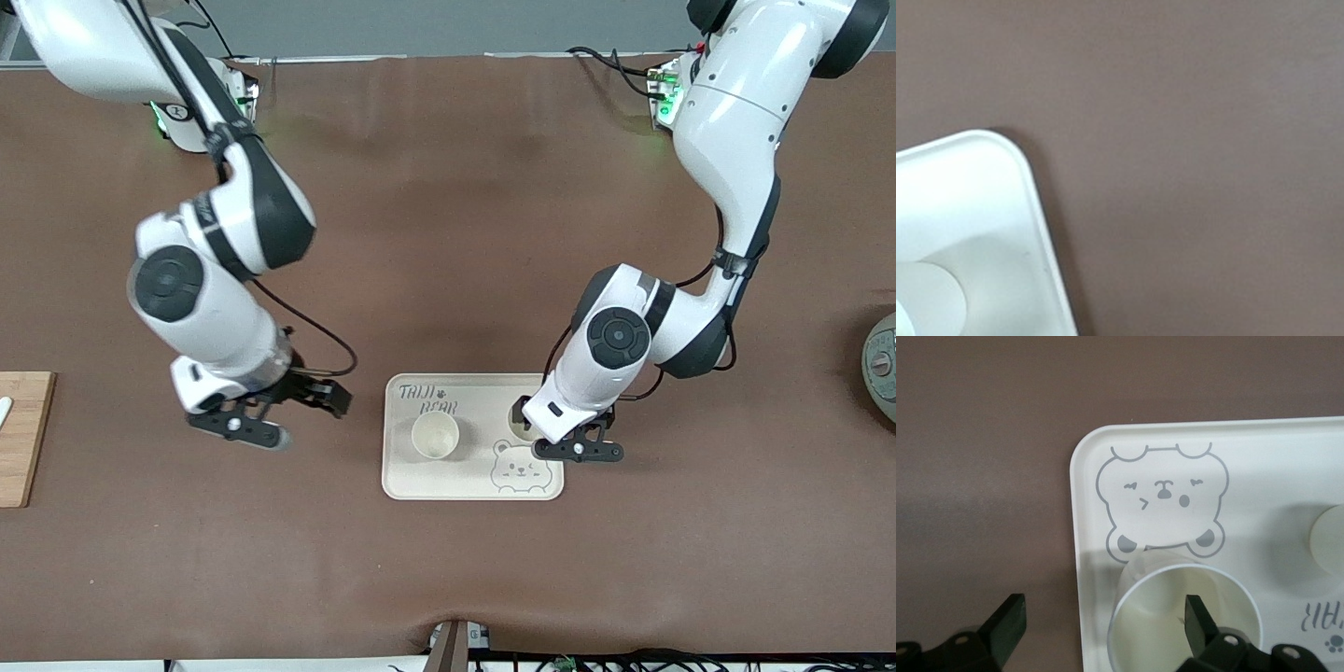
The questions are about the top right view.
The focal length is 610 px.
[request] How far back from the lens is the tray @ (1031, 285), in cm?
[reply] 37 cm
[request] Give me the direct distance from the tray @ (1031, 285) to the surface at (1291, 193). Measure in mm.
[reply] 166 mm
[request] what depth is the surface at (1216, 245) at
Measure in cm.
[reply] 35 cm
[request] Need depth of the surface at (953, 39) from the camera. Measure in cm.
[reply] 38 cm
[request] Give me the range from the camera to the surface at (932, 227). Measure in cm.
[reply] 38 cm
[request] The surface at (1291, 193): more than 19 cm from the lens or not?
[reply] yep
